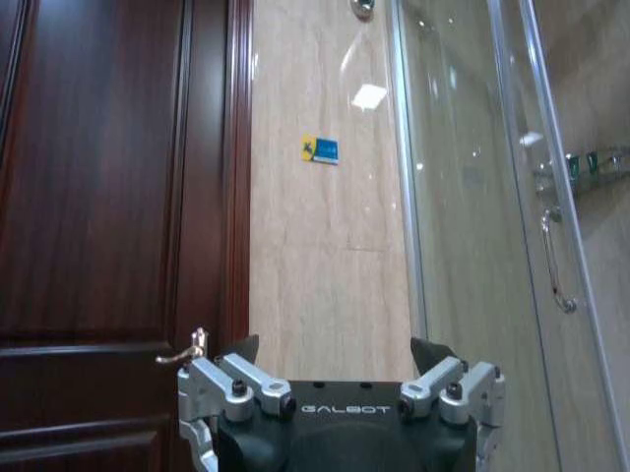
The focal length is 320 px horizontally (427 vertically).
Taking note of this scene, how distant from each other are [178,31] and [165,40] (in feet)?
0.154

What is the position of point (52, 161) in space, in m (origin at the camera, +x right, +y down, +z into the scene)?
(-0.689, -0.144, 0.823)

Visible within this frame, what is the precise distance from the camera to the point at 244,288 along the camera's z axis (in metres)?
0.814

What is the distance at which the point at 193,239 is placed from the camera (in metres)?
0.901

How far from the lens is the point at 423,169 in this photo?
1.032m

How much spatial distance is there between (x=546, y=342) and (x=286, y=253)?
0.607m

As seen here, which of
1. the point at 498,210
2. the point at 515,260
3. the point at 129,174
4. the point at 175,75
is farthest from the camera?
the point at 175,75

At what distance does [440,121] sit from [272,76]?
530mm

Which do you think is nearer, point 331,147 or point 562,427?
point 562,427

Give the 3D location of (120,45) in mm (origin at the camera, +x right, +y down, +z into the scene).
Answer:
(-589, -423, 944)

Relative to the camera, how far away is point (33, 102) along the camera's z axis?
83.6cm

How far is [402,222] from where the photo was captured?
1.029 metres

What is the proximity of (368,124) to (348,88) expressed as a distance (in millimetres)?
111

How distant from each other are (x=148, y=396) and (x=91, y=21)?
816mm

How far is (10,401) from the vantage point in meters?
0.704

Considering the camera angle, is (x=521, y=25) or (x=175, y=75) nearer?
(x=521, y=25)

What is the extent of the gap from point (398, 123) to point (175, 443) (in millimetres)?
972

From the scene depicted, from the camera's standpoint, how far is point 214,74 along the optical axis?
102.1 centimetres

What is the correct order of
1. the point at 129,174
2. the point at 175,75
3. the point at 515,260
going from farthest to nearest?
the point at 175,75
the point at 129,174
the point at 515,260

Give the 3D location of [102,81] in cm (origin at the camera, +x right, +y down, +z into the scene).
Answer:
(-61.6, -33.1, 90.6)

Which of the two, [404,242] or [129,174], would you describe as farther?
[404,242]

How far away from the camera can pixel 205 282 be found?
885 millimetres

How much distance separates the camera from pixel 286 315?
850 mm
